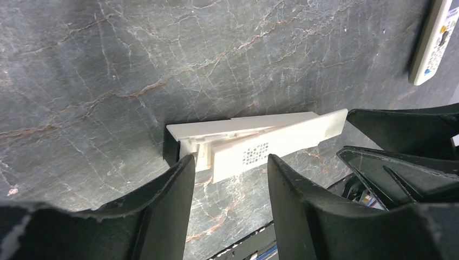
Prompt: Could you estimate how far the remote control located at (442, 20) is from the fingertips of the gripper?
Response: 12.1 inches

